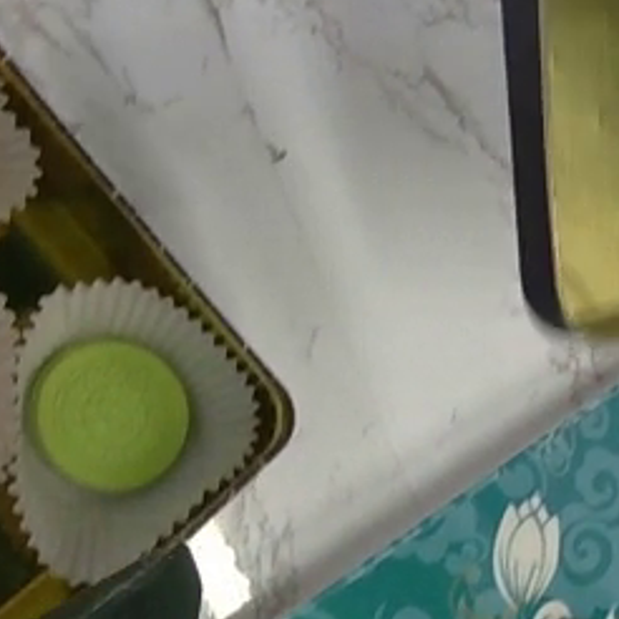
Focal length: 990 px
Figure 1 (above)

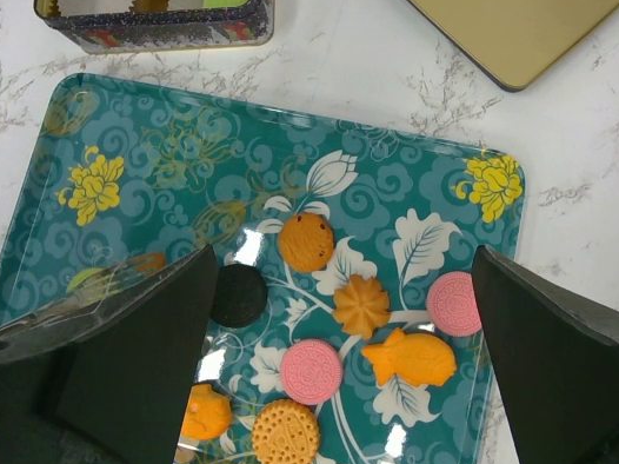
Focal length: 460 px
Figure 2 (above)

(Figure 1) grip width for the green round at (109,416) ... 1.8 in
